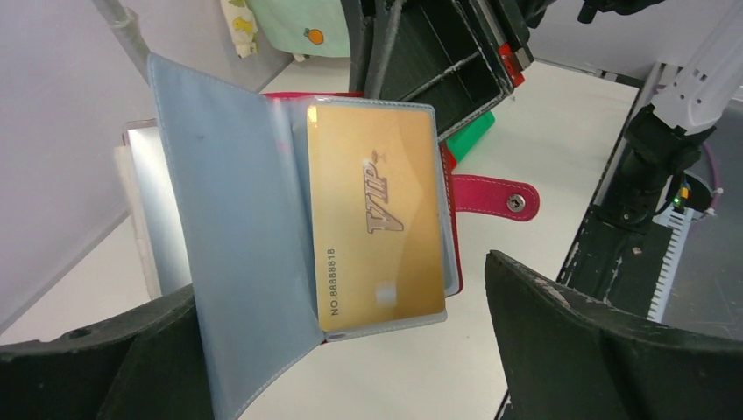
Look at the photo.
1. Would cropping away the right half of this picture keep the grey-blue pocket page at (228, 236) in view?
yes
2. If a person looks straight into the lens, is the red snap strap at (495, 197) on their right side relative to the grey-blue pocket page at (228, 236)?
no
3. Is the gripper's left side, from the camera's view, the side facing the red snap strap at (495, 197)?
no
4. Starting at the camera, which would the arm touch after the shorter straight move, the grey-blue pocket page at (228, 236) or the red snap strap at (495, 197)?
the grey-blue pocket page
